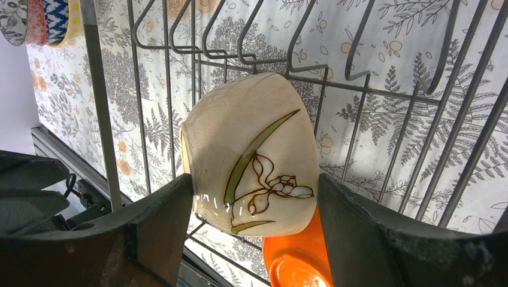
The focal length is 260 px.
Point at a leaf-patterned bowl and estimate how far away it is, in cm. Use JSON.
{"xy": [251, 162], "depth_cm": 13.3}
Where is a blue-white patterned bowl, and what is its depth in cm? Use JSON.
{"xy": [57, 24], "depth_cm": 28.3}
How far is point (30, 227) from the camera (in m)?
0.143
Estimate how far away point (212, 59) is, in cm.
26.9
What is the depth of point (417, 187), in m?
0.204
